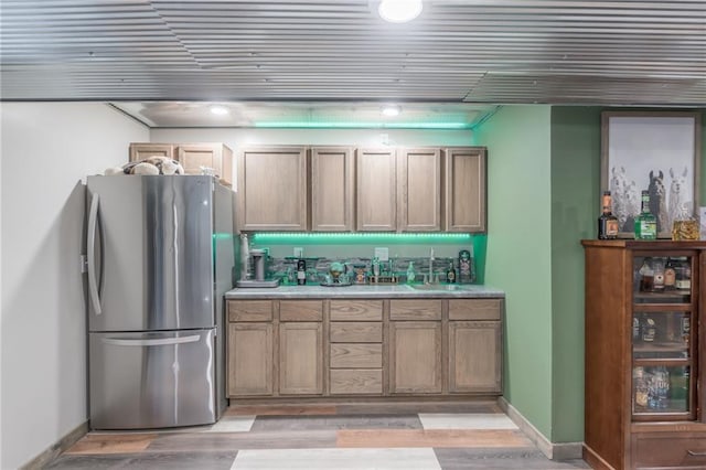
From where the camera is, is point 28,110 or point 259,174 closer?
point 28,110

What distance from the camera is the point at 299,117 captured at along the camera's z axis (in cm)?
384

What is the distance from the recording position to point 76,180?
118 inches

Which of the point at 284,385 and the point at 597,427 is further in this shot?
the point at 284,385

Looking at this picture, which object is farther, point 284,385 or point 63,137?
point 284,385

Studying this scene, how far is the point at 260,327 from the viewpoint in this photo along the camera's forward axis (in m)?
3.44

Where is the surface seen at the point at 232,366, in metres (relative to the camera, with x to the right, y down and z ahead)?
(-1.02, 1.12, 3.41)

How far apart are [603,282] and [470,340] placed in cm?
130

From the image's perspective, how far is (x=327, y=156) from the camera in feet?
12.6

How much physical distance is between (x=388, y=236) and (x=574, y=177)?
1.90 meters

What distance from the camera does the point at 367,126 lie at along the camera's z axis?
410cm

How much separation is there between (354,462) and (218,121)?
3.20 m

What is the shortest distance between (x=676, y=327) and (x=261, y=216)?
3.22 metres

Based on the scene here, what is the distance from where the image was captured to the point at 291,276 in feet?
13.5

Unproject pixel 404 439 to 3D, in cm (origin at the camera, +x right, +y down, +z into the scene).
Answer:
(37, 147, 289)

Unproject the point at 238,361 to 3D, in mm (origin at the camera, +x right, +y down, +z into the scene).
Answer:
(-967, 1070, 3416)

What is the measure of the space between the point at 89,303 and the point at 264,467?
69.2 inches

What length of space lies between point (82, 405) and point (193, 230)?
153 cm

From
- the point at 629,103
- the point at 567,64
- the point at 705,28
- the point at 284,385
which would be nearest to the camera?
the point at 705,28

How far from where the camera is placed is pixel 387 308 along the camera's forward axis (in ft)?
11.4

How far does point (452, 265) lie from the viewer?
4164mm

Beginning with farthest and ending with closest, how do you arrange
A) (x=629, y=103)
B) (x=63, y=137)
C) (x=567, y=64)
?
(x=63, y=137)
(x=629, y=103)
(x=567, y=64)

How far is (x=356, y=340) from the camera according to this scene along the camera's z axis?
3.45m
